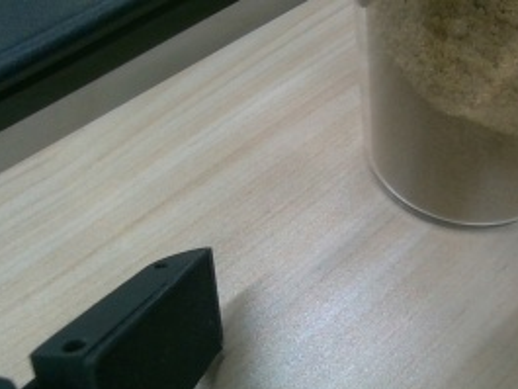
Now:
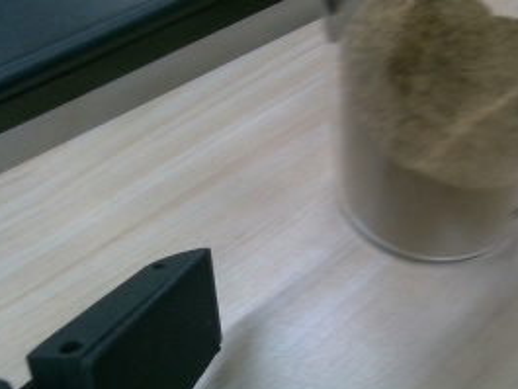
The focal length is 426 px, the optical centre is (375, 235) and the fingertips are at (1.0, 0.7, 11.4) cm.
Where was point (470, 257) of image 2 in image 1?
[517, 219]
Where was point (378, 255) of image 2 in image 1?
[416, 223]
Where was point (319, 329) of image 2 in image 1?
[358, 303]
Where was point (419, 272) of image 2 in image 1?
[461, 239]
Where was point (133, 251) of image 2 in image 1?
[159, 231]
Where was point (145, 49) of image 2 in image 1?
[160, 27]
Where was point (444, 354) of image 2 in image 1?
[494, 326]
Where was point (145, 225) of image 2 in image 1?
[170, 204]
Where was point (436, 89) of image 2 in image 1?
[475, 32]
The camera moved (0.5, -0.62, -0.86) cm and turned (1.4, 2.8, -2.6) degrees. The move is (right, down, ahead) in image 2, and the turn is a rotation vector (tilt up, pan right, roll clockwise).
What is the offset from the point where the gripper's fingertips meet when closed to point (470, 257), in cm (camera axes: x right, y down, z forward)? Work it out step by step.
Match in image 1: (517, 219)
Lens distortion: small
Corrected for the turn = (517, 219) rotated by (-1.4, -2.8, 2.6) degrees = (495, 235)
Shift in x = 495 - 470 = 25 px
Pixels from centre = 495 - 375 = 120 px
Depth = (focal length * move right - pixels from centre * move ahead) / shift = (426 * 0.5 - 120 * (-0.86)) / 25 = (213 - (-103.2)) / 25 = 316.2 / 25 = 12.6 cm
Right of the camera = (x - centre x) * depth / focal length = (470 - 375) * 12.6 / 426 = 2.8 cm
Down from the camera = (y - centre y) * depth / focal length = (257 - 235) * 12.6 / 426 = 0.7 cm
Offset = (right, down, depth) - fingertips = (2.8, 0.7, 12.6) - (1.0, 0.7, 11.4) = (1.8, 0.0, 1.2) cm
If I closed now, would that point be between the fingertips? maybe
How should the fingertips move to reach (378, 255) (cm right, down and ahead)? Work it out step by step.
Match in image 1: (416, 223)
Lens distortion: small
Corrected for the turn = (416, 223) rotated by (-1.4, -2.8, 2.6) degrees = (395, 235)
Shift in y = 235 - 255 = -20 px
Pixels from centre = 235 - 235 = 0 px
Depth = (focal length * move down - pixels from centre * move ahead) / shift = (426 * (-0.62) - 0 * (-0.86)) / (-20) = (-264.12 - 0) / (-20) = -264.12 / (-20) = 13.2 cm
Right of the camera = (x - centre x) * depth / focal length = (378 - 375) * 13.2 / 426 = 0.1 cm
Down from the camera = (y - centre y) * depth / focal length = (255 - 235) * 13.2 / 426 = 0.6 cm
Offset = (right, down, depth) - fingertips = (0.1, 0.6, 13.2) - (1.0, 0.7, 11.4) = (-0.9, -0.1, 1.8) cm
If I closed now, would that point be between the fingertips? no
